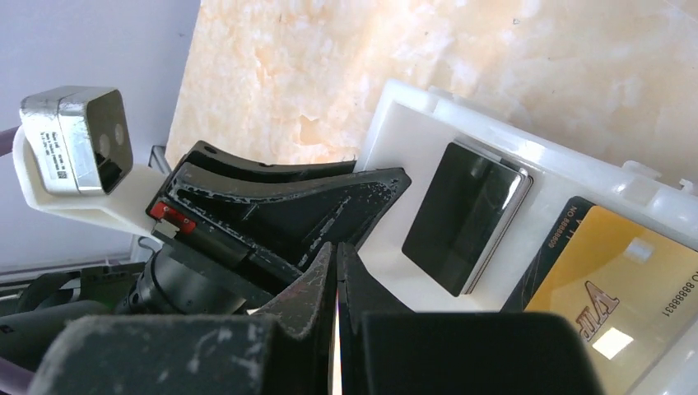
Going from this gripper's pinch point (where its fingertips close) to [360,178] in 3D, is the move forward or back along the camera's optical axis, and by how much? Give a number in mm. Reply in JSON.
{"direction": "forward", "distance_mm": 47}

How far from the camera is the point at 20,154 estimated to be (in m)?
0.144

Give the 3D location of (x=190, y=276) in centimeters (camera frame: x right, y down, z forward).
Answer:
(-8.3, 4.0, 18.6)

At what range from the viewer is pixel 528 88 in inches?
8.30

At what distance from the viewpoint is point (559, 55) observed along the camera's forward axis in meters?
0.199

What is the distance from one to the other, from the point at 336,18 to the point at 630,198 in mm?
283

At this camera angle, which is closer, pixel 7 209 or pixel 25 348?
pixel 25 348

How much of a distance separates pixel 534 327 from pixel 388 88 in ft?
0.562

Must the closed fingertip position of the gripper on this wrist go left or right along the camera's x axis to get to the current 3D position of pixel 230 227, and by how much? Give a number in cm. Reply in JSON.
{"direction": "left", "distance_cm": 5.4}

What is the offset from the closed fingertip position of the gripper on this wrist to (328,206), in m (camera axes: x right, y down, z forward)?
(-0.007, -0.017, 0.046)

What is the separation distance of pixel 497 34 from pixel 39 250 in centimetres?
81.3

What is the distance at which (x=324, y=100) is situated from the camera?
0.336 meters

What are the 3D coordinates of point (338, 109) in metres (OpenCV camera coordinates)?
(-0.010, -0.082, 0.323)

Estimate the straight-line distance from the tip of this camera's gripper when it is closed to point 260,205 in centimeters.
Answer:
5.4

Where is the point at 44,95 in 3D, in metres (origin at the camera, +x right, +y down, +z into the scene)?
(-0.127, -0.044, 0.147)

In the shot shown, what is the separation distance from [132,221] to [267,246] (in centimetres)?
6.3

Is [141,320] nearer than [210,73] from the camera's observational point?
Yes

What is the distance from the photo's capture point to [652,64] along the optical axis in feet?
0.563

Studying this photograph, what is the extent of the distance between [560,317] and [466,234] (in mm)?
198

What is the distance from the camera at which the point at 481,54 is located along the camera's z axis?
0.230 metres

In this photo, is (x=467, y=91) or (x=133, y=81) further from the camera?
(x=133, y=81)

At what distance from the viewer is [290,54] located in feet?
1.218

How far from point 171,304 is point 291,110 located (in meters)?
0.238

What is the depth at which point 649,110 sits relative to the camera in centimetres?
17.3

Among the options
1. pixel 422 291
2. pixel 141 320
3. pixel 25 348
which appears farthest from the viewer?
pixel 422 291

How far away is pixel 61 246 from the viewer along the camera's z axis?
0.668 metres

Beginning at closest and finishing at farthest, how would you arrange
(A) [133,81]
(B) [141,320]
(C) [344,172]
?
1. (B) [141,320]
2. (C) [344,172]
3. (A) [133,81]
